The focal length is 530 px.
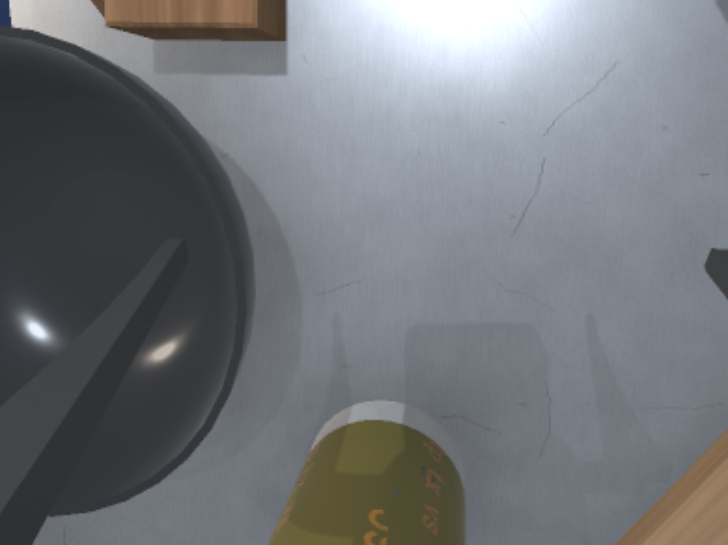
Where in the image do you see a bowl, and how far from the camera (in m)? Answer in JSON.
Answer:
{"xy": [10, 249], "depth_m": 0.238}

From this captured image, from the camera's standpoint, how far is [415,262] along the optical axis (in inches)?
8.45

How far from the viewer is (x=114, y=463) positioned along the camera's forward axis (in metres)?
0.21

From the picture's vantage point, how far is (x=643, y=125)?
184mm

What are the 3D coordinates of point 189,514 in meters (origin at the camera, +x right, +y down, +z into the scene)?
(-0.078, 0.107, 0.268)

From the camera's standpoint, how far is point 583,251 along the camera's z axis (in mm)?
201

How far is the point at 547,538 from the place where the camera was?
23.9 centimetres

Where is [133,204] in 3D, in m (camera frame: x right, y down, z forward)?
(-0.095, -0.031, 0.225)

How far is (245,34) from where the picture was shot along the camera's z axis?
0.603 ft

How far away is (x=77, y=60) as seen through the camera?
170 mm

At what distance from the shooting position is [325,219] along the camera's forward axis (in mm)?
216
